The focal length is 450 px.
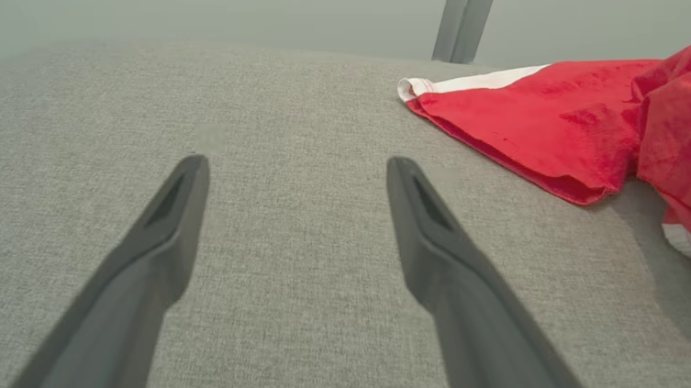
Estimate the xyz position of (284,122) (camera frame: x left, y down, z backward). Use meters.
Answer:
(0.043, -0.051, -0.311)

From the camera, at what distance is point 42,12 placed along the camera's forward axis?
0.67m

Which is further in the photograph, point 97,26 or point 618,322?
point 97,26

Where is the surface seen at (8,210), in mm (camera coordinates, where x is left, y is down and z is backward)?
(183, 10, -222)

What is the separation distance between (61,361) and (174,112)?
0.897ft

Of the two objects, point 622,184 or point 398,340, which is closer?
point 398,340

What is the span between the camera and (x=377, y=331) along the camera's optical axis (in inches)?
8.07

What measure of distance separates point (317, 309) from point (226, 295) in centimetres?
4.2

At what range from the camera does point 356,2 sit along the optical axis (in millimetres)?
690

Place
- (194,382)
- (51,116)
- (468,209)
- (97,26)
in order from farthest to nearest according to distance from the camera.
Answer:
(97,26) > (51,116) > (468,209) > (194,382)

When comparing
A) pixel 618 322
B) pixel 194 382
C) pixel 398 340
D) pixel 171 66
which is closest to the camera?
pixel 194 382

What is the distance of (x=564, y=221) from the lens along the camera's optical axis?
0.27 metres

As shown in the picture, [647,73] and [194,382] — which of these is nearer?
[194,382]

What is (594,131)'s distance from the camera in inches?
12.46

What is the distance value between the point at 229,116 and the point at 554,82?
26.4 cm

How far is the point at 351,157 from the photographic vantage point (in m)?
0.29

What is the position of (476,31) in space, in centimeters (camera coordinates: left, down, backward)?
(-21.2, -26.5, -73.6)

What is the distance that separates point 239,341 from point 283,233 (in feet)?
0.20

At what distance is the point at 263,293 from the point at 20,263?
120 mm

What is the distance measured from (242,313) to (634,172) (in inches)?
10.23

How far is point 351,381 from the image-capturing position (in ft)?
0.62

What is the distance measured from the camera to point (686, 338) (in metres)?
0.23

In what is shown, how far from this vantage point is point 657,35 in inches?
29.37
